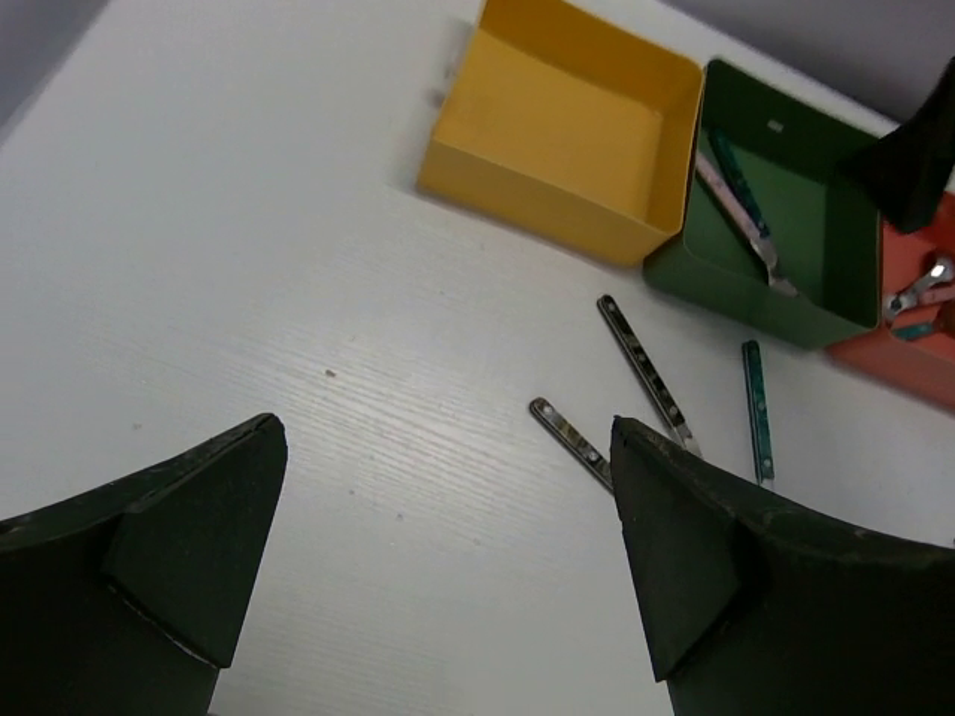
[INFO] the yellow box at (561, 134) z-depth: 50.6 cm
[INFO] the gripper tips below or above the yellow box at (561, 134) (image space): below
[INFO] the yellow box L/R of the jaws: right
